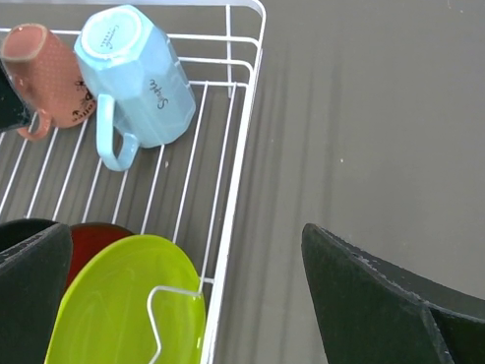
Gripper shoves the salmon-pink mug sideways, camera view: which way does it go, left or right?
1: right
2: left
2: left
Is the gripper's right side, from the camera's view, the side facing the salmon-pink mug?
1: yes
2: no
2: no
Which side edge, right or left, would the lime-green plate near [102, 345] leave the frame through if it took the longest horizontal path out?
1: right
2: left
1: right
